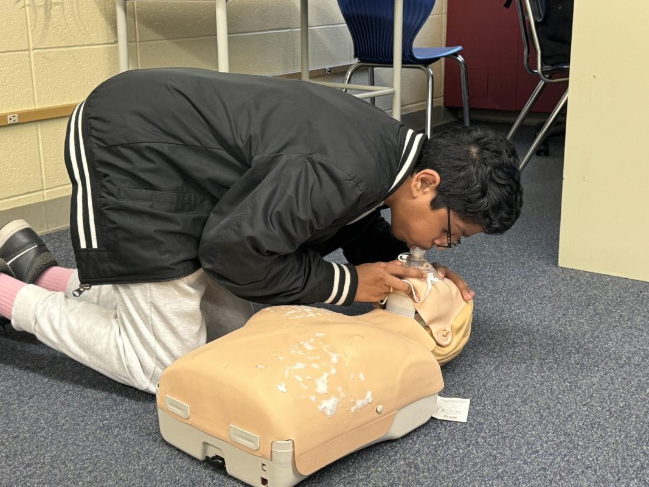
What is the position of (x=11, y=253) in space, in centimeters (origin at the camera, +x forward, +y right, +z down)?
(164, -70, 2)

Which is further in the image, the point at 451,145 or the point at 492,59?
the point at 492,59

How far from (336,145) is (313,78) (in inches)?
83.8

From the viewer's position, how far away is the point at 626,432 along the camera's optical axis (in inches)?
48.7

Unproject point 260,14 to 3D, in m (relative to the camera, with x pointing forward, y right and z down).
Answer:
(2.95, -0.26, -0.92)

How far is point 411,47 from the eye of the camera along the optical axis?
9.47 ft

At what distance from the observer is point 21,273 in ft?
5.33

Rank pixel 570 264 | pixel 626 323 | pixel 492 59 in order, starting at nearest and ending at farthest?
pixel 626 323
pixel 570 264
pixel 492 59

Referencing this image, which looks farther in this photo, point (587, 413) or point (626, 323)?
point (626, 323)

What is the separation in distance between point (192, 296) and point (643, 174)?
1195 mm

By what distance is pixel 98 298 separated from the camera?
152cm

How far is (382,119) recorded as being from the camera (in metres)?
1.31

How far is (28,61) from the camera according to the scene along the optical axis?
2.22 m

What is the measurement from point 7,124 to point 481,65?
8.91 feet

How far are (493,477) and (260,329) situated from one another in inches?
17.0

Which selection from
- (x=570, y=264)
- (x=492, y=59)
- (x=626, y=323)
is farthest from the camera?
(x=492, y=59)

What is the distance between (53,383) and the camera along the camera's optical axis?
4.59ft

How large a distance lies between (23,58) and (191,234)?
1266 millimetres

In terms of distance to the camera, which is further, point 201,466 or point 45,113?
point 45,113

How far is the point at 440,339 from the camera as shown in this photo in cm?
136

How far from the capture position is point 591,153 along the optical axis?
190 centimetres

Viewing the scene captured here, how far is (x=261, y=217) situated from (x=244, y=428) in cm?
33

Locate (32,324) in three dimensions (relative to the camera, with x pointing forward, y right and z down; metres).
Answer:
(1.43, -0.57, 0.16)
